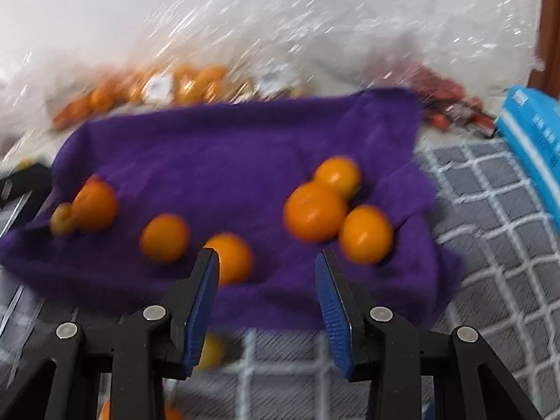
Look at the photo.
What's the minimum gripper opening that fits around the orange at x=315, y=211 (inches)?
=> 1.5 in
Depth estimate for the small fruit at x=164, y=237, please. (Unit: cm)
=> 18.8 cm
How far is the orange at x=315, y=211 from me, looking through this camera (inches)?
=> 7.3 in
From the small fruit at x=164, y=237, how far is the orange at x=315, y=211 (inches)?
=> 3.9 in
